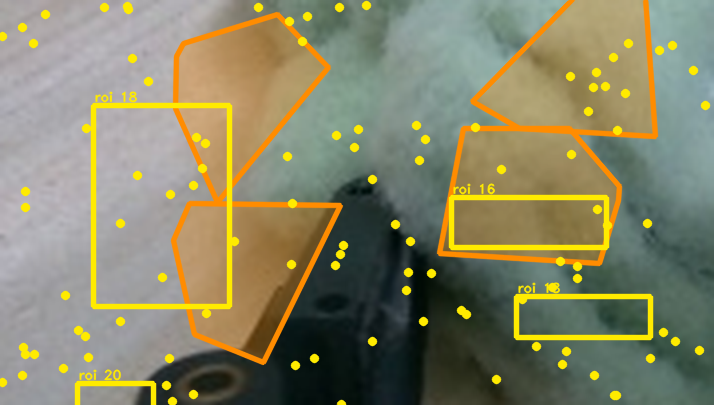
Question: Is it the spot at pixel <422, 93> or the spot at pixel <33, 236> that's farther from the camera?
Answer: the spot at pixel <33, 236>

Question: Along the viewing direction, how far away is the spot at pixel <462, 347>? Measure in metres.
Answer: approx. 0.122m

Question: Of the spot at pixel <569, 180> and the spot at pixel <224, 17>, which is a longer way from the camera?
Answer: the spot at pixel <224, 17>

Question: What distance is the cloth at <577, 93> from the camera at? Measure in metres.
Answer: approx. 0.080m

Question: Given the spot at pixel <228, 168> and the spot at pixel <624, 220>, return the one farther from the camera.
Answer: the spot at pixel <228, 168>

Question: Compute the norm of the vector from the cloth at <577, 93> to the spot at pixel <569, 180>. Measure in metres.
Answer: approx. 0.008m

